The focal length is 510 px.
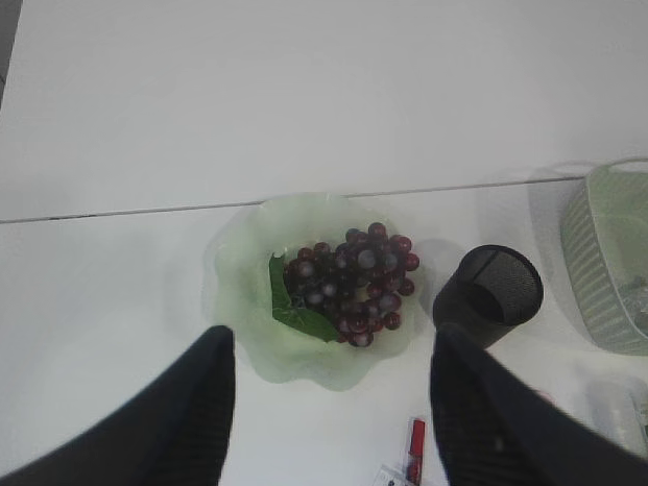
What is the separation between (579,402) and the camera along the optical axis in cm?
55.4

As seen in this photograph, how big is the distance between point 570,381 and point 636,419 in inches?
2.90

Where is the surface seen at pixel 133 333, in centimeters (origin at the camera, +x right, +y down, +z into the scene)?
(-20.4, 9.6, 55.6)

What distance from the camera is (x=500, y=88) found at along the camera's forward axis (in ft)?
2.434

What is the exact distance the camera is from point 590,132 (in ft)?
2.347

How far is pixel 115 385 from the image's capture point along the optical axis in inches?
20.92

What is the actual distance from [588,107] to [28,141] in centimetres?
75.9

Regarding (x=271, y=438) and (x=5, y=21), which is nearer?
(x=271, y=438)

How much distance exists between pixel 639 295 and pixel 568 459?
2.006 ft

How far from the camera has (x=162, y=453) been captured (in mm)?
73

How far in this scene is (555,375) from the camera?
0.565m

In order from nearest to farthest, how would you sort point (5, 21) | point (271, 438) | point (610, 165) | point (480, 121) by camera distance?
point (271, 438), point (610, 165), point (480, 121), point (5, 21)

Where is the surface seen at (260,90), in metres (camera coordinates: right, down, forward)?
(-0.089, -0.214, 0.712)

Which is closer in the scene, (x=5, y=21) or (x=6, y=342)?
(x=6, y=342)

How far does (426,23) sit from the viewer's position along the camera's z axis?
790 millimetres

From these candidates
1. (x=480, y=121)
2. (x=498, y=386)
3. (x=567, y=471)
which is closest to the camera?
(x=567, y=471)

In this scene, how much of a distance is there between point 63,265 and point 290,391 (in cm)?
29.2

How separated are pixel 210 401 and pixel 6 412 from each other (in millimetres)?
524

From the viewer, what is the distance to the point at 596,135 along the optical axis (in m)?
0.714

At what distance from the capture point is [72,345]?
546 millimetres

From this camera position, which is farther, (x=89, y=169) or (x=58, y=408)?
(x=89, y=169)

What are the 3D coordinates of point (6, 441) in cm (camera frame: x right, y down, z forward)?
(-30.4, 19.0, 50.3)

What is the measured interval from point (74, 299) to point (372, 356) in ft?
1.075
